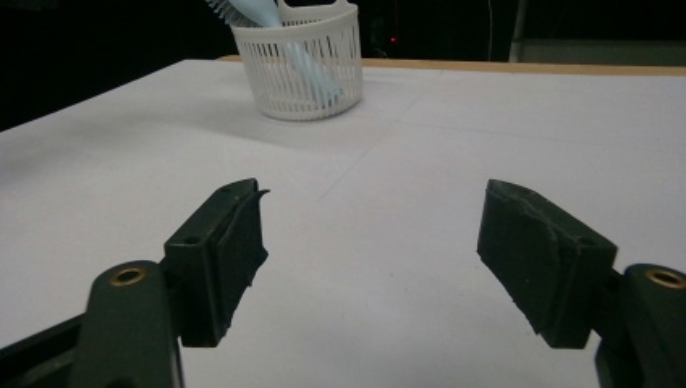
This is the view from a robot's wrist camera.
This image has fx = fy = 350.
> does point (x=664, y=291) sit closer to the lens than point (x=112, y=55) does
yes
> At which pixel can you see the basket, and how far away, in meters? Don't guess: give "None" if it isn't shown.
(x=300, y=62), 0.319 m
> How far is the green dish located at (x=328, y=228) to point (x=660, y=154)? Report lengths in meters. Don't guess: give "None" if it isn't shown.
None
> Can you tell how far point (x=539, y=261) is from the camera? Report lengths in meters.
Maybe 0.078 m.
